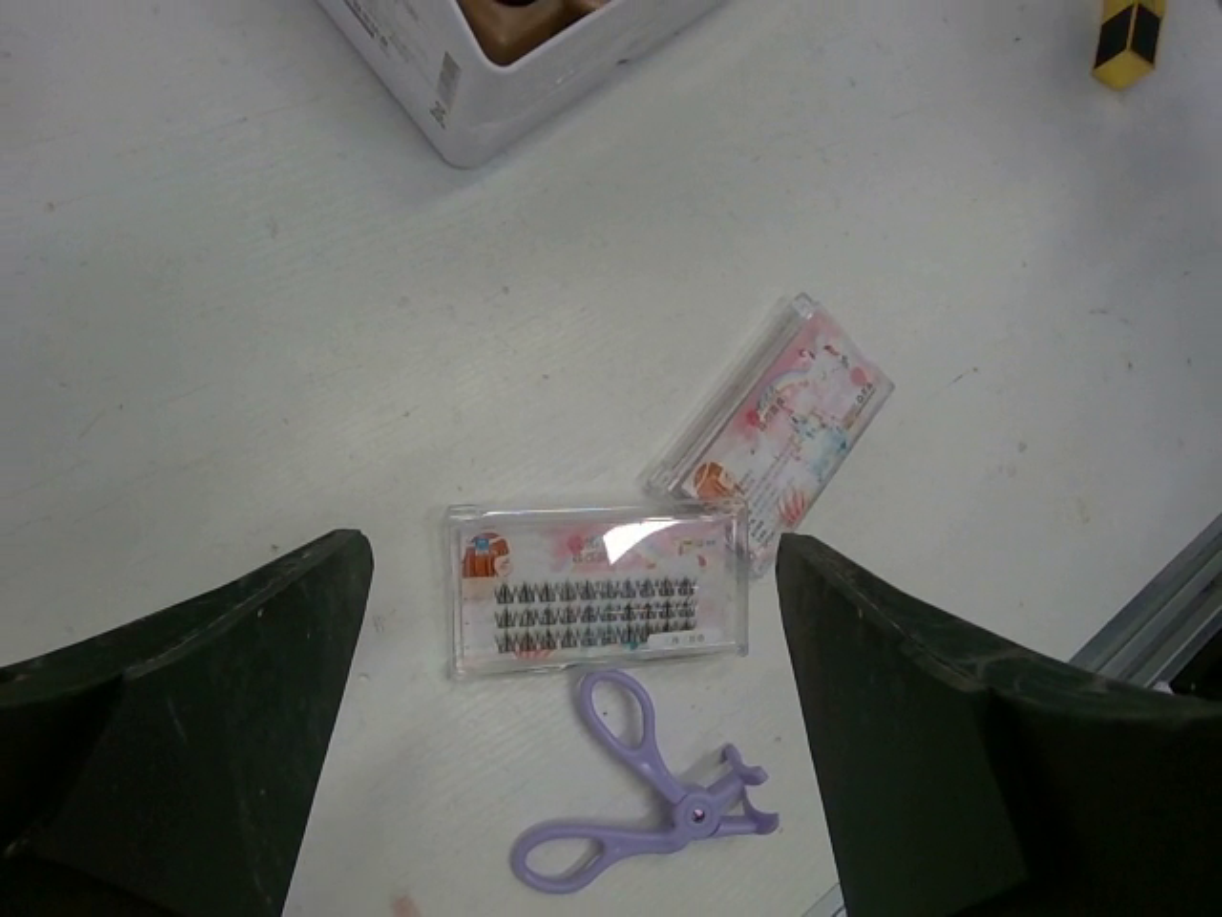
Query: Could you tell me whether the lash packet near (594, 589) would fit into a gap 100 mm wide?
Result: yes
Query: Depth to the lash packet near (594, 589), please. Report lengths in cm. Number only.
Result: 29.4
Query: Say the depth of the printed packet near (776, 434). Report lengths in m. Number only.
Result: 0.323
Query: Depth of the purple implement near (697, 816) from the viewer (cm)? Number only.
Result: 29.1
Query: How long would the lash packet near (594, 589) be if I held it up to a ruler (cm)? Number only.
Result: 11.7
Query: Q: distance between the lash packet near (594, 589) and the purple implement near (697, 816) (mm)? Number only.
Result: 97
